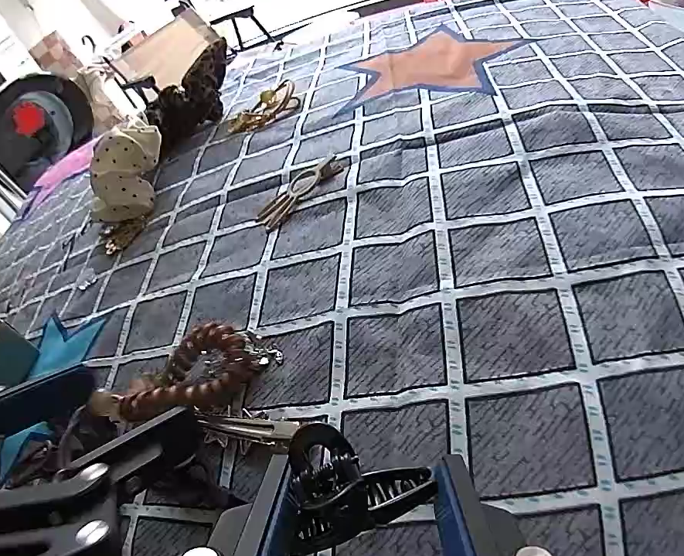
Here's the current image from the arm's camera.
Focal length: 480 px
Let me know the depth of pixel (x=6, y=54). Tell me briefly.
Around 1417 mm.
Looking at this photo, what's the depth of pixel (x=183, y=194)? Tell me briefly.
Roughly 317 mm.
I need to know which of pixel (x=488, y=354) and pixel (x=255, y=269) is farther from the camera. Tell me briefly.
Looks like pixel (x=255, y=269).
